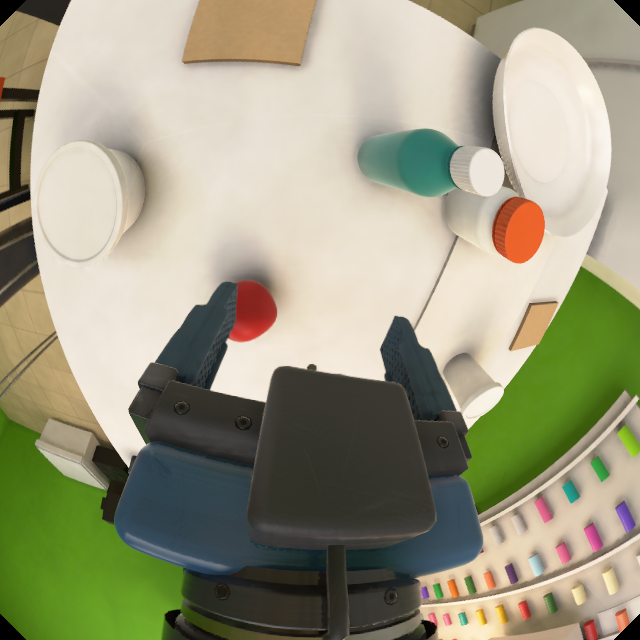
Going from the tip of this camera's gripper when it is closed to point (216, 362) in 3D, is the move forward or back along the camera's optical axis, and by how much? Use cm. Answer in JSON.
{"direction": "back", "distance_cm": 3.7}

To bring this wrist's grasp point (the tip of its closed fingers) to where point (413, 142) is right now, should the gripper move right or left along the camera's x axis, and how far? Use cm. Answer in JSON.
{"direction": "right", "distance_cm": 5.6}

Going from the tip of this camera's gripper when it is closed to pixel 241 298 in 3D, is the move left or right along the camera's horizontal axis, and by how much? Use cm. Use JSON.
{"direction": "left", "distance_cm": 6.2}

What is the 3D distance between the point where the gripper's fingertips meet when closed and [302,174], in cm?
13.3

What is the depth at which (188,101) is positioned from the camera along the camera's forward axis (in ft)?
0.47

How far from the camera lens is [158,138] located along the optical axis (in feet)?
0.52

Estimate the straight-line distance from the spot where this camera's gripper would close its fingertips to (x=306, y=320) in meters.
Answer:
0.13

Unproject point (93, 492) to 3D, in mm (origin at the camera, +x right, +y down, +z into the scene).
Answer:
(-2110, 1607, 1392)

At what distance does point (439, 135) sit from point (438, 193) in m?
0.04

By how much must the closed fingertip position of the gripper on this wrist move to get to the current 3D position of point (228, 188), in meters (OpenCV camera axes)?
(-0.076, -0.113, 0.040)

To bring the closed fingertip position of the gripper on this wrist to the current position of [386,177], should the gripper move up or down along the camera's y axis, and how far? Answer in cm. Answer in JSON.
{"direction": "up", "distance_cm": 9.8}

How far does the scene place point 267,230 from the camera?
226mm

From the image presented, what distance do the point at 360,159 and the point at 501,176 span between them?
13.1 centimetres

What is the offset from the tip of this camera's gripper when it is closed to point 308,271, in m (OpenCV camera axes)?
(-0.008, -0.047, 0.098)

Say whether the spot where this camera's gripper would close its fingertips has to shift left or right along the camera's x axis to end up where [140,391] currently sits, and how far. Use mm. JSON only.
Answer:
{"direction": "left", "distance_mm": 57}

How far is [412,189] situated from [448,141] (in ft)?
0.13

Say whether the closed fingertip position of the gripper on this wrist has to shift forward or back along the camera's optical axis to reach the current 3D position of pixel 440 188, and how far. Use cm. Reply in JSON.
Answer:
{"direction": "back", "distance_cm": 3.4}

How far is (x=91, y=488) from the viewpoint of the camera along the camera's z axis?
1.41 m

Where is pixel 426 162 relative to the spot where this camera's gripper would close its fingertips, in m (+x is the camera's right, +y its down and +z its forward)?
(0.061, -0.083, -0.044)

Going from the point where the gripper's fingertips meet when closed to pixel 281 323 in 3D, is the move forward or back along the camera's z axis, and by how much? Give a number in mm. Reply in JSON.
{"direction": "forward", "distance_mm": 128}
